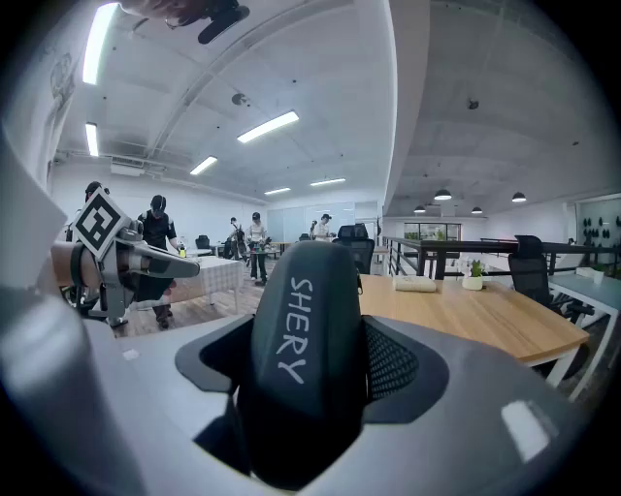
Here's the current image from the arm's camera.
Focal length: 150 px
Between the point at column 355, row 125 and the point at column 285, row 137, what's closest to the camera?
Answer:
point at column 355, row 125
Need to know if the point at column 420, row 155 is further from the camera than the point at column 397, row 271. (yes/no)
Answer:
yes
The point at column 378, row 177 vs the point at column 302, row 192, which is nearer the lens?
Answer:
point at column 378, row 177
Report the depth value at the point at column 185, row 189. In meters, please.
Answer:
3.94
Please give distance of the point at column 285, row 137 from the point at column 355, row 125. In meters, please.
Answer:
1.79
